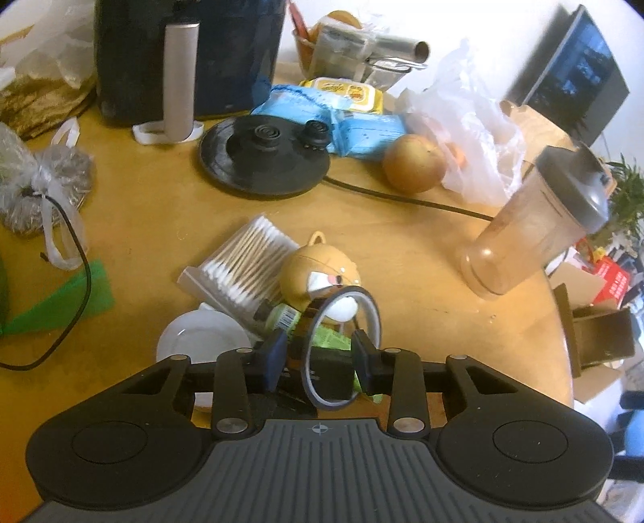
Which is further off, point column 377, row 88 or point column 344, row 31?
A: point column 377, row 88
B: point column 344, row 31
A
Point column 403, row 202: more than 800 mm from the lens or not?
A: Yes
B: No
B
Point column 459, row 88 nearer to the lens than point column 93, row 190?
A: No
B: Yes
A
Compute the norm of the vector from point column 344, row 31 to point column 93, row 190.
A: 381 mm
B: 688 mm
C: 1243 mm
A
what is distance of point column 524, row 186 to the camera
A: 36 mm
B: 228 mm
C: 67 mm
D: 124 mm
B
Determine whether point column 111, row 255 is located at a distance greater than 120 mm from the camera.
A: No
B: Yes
B
